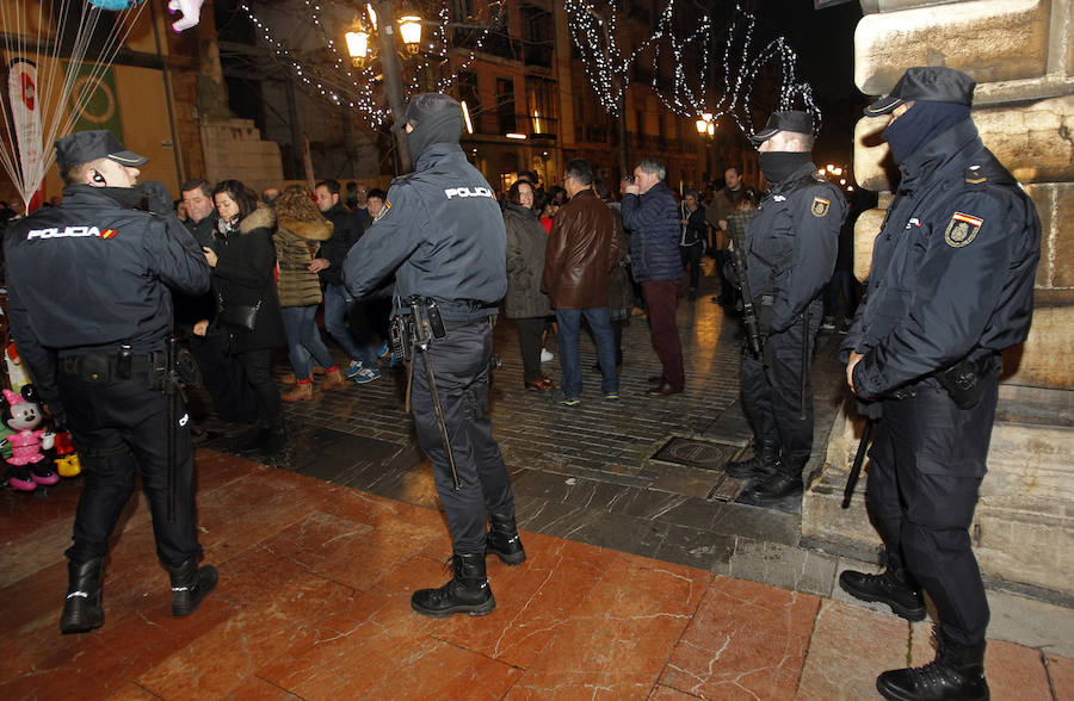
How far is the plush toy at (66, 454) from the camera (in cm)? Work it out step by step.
Edge pixels: (58, 431), (71, 478)
True size ≈ 33.8 cm
Apparent size = √((71 - 58)² + (478 - 431)²) = 49 px
Focal length ≈ 660 px
Depth = focal length × true size / apparent size = 660 × 33.8 / 49 = 455.3 cm
